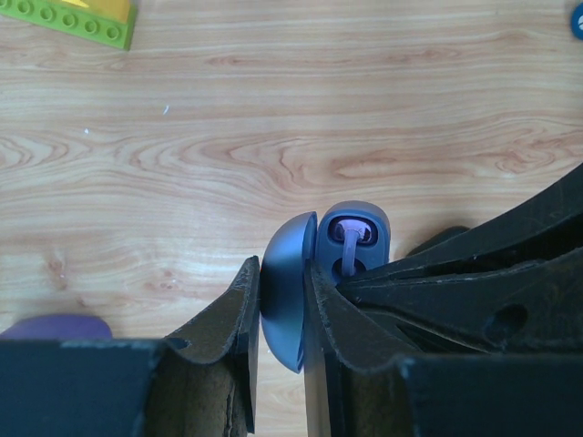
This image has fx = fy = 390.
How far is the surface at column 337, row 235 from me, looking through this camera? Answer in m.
0.146 metres
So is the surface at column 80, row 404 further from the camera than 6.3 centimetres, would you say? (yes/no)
No
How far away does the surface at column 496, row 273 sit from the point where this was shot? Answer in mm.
81 millimetres
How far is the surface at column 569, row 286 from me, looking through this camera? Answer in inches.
2.4 inches
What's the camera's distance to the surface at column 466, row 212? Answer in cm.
31.4 centimetres
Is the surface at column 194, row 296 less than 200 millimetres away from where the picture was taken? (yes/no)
No
